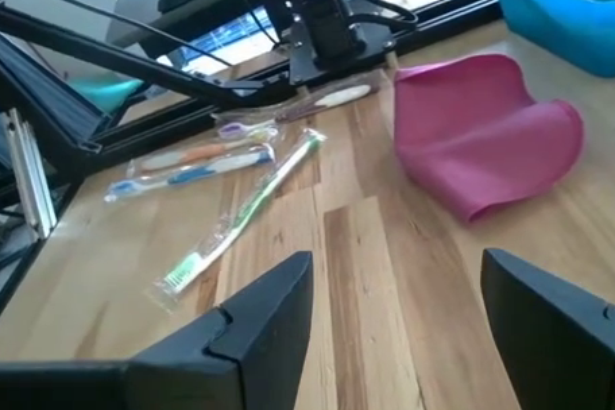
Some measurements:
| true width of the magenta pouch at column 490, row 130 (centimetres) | 13 |
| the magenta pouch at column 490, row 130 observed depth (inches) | 12 |
